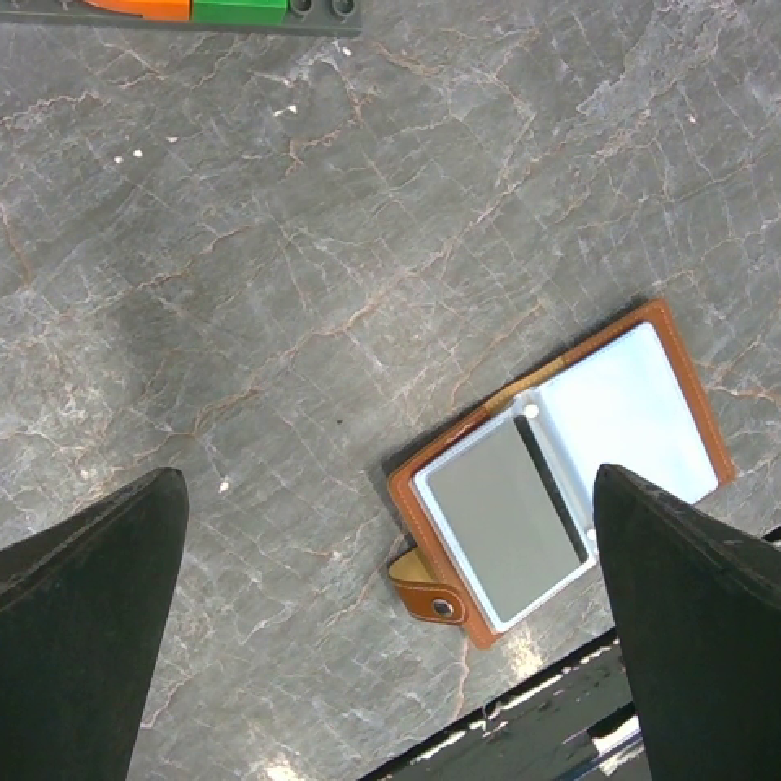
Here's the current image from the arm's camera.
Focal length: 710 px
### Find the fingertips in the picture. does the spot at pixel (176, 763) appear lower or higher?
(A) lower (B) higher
A

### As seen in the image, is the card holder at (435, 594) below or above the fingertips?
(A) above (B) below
B

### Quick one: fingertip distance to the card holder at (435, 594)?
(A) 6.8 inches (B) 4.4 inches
A

